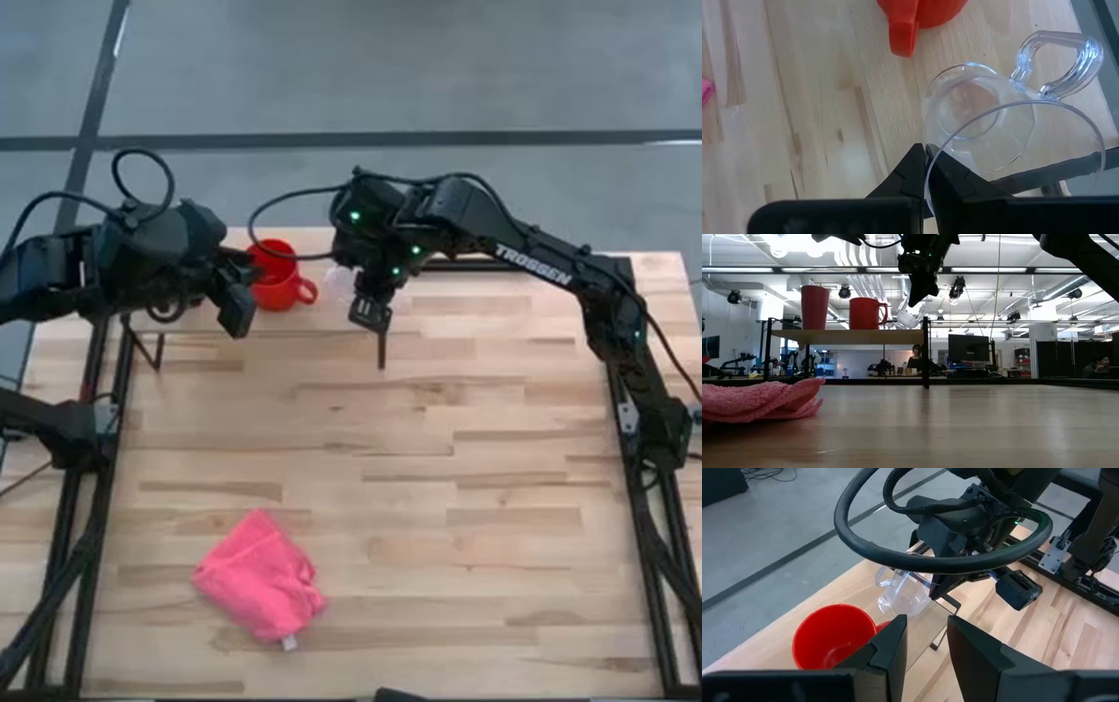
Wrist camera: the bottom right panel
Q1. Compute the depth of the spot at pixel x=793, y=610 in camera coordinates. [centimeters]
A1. I'd estimate 34.6 centimeters.

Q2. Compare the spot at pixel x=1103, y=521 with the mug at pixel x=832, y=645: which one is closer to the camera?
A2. Pretty sure it's the mug at pixel x=832, y=645.

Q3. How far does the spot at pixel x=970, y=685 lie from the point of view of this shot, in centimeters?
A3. About 7.7 centimeters from the camera.

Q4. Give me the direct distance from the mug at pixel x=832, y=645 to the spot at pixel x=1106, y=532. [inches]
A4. Just about 21.8 inches.

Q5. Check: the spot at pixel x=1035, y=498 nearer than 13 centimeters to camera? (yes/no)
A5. No

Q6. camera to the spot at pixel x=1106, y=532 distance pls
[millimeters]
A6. It's roughly 450 millimeters from the lens.

